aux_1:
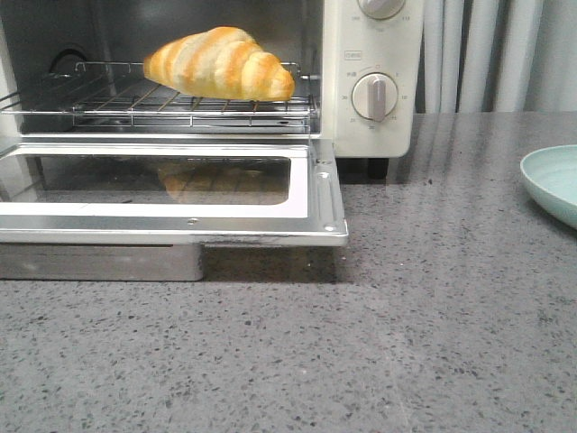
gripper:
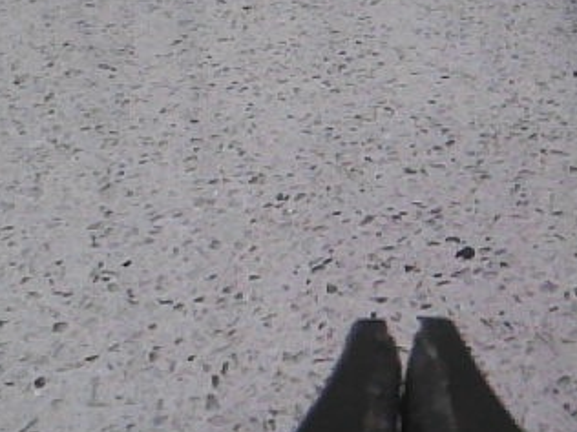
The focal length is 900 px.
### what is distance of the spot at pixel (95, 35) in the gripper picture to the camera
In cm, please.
28.9 cm, roughly.

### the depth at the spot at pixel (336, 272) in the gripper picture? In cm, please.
19.6 cm or so.

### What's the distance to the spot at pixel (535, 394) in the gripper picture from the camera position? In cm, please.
Roughly 16.6 cm from the viewpoint.

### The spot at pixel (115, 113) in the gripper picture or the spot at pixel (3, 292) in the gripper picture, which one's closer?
The spot at pixel (3, 292) in the gripper picture, by the look of it.

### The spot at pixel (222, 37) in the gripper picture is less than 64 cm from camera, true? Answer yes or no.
yes

